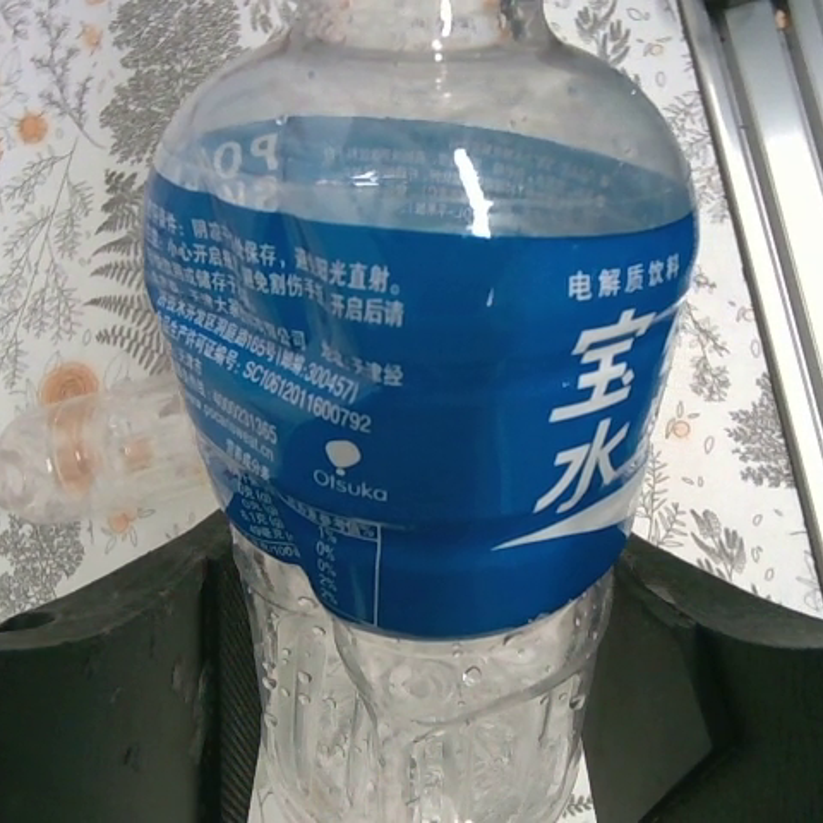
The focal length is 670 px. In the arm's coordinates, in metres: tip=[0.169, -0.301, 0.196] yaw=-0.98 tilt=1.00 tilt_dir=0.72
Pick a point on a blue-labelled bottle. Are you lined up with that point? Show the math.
Blue-labelled bottle: pixel (419, 379)
Spot straight below the gripper: (417, 497)
Gap right in the image ≈ 0.020 m
Gap up in the image ≈ 0.010 m
Image right, in the arm's axes = (cos(yaw), sin(yaw)) = (cos(-0.98), sin(-0.98)) = (0.557, -0.830)
Image up, in the arm's axes = (-sin(yaw), cos(yaw)) = (0.830, 0.557)
Move = gap right · image right + gap up · image up = 0.020 · (0.557, -0.830) + 0.010 · (0.830, 0.557) = (0.019, -0.011) m
Target = tip + move = (0.169, -0.301) + (0.019, -0.011) = (0.188, -0.312) m
Length of the move = √(0.019² + (-0.011)²) = 0.022 m
Lined up (within 0.02 m)? 0.022 ≥ 0.02, so no
